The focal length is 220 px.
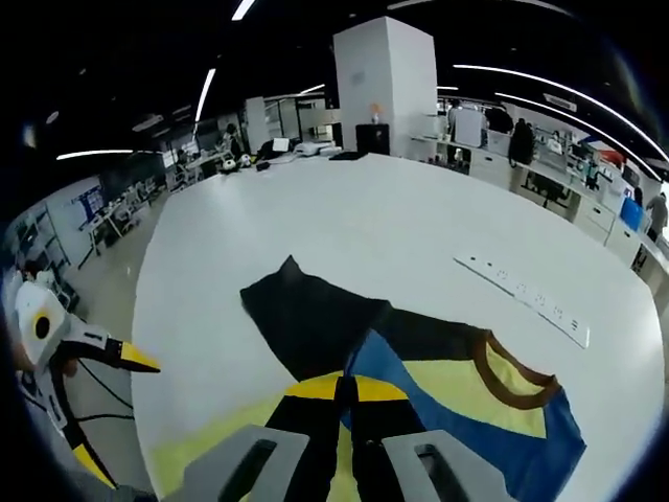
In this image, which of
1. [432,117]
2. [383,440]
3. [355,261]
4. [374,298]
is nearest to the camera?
[383,440]

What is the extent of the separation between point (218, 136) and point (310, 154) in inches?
210.85

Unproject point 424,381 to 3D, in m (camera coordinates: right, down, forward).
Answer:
(0.083, 0.112, 0.193)

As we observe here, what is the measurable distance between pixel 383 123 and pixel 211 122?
4.93 m

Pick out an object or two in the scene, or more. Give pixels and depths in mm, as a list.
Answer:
- garment (460, 408): 162 mm

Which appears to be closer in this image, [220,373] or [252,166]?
[220,373]

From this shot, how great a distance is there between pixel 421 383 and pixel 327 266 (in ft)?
0.76

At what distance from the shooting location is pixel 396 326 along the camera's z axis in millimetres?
255

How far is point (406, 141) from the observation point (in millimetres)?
2417

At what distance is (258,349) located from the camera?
0.24 m

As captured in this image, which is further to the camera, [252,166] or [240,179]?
[252,166]

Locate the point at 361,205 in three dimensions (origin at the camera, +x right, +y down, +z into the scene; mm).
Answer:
(47, -165, 542)

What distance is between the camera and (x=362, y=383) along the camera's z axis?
0.10 metres

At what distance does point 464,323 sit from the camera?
24.7 centimetres

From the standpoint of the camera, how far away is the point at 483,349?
0.693 ft

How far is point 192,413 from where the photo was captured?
0.568 feet

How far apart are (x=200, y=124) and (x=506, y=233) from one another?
676.4 cm

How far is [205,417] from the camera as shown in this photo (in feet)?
0.56
